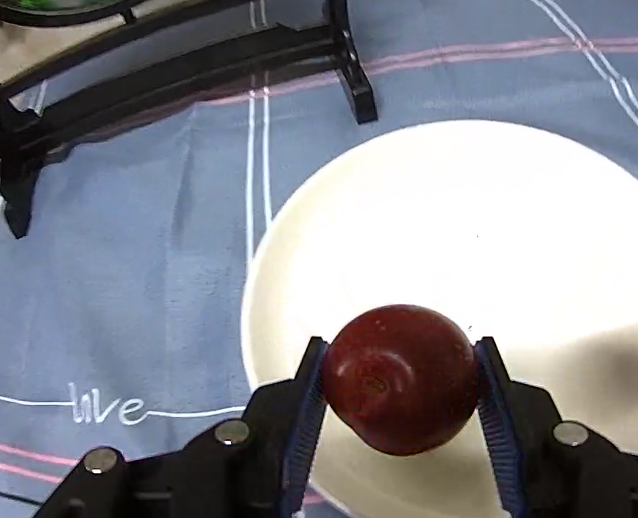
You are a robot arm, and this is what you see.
How far away does the surface at (188, 168) sit from the point where this was shot? Tell me briefly.
Depth: 34.7 centimeters.
Looking at this photo, what's the depth of the surface at (440, 458)? Tell me briefly.
Depth: 19.7 centimeters.
distance from camera to the surface at (604, 311)? Tell me briefly.
21.7 centimeters.
Which of the surface at (296, 410) and the surface at (625, 316) is the camera farther from? Tell me briefly.
The surface at (625, 316) lies farther out.
